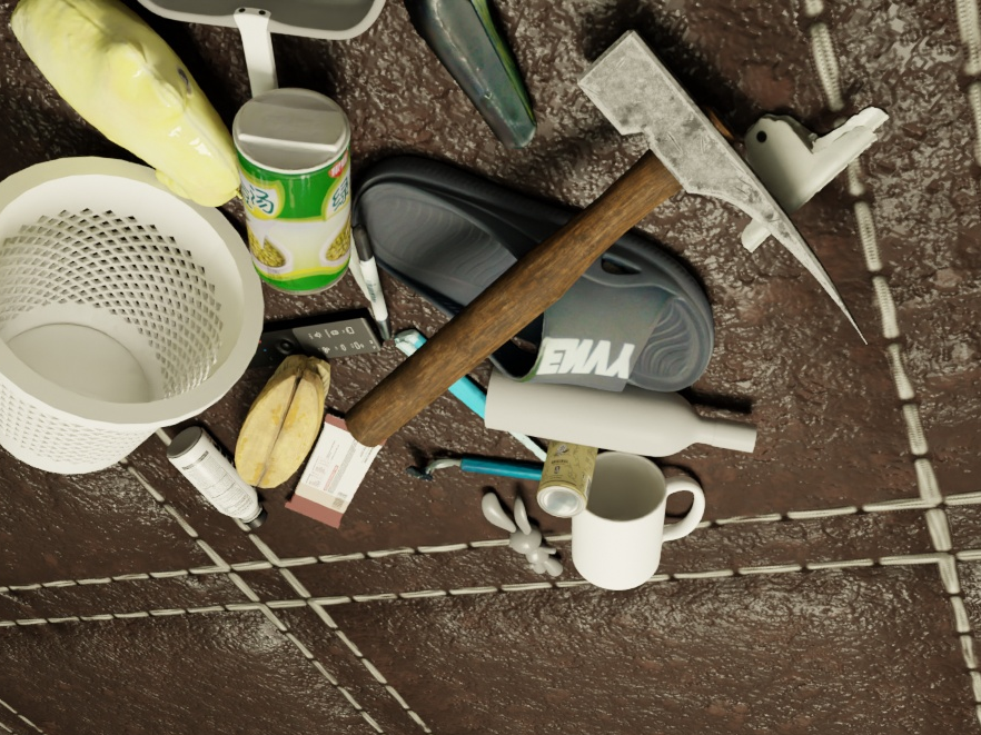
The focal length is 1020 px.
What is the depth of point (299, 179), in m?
0.691
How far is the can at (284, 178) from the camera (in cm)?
63.3
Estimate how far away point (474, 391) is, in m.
0.804
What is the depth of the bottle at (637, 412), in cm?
75.6
